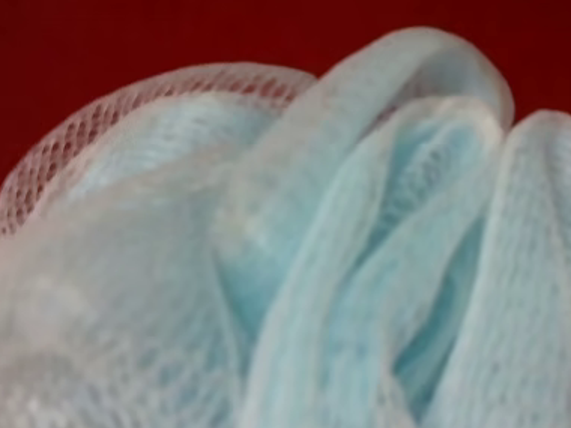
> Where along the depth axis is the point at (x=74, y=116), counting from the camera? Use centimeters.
It's 21.6 centimeters away.
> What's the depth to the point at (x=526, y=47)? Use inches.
8.4 inches, roughly.
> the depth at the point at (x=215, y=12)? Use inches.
Depth: 8.6 inches.
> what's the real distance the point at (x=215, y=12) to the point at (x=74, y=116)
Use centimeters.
Just about 4.1 centimeters.
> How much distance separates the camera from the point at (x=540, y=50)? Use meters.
That's 0.214 meters.
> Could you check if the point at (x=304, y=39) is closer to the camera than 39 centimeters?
yes
